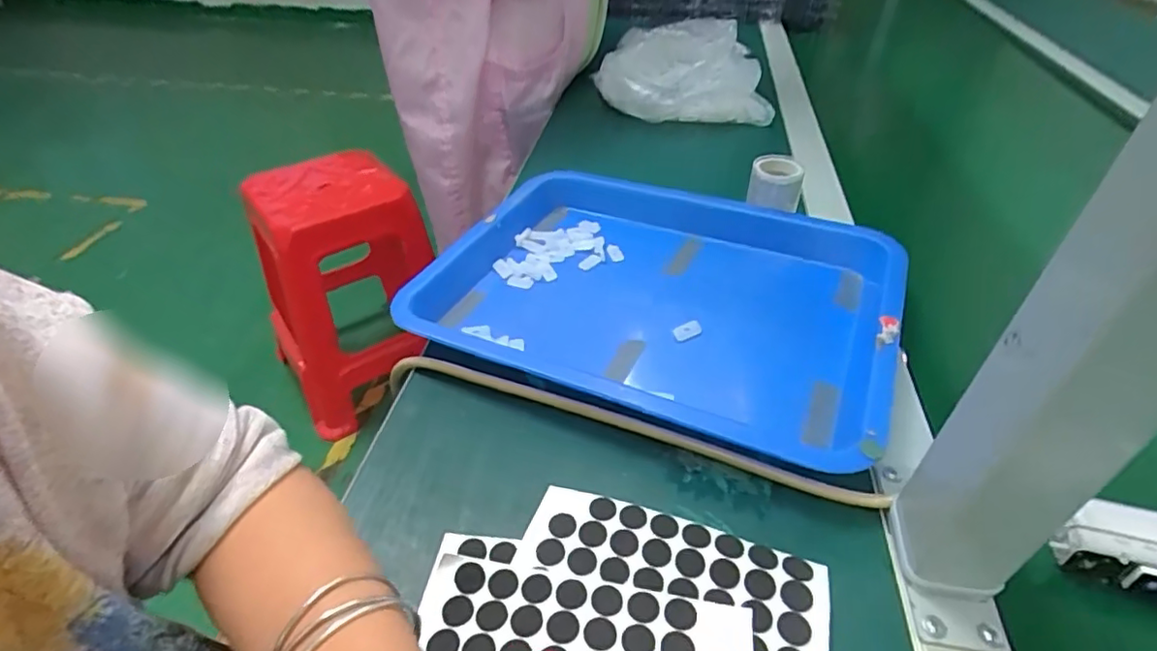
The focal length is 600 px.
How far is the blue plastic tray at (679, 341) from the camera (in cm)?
45.7
